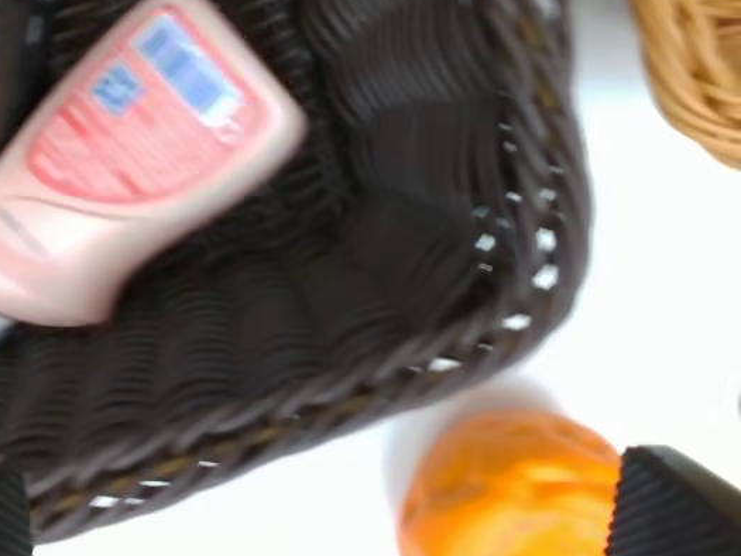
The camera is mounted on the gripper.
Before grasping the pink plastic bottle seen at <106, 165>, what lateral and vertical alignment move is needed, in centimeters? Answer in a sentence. Pointing the fingers straight at the pink plastic bottle seen at <106, 165> calls for a shift of 4.9 cm to the left and 1.8 cm up.
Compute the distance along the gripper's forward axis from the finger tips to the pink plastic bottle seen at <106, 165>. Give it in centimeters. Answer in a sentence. Along the tool axis, the pink plastic bottle seen at <106, 165> sits beyond the tool tip by 9.7 cm.
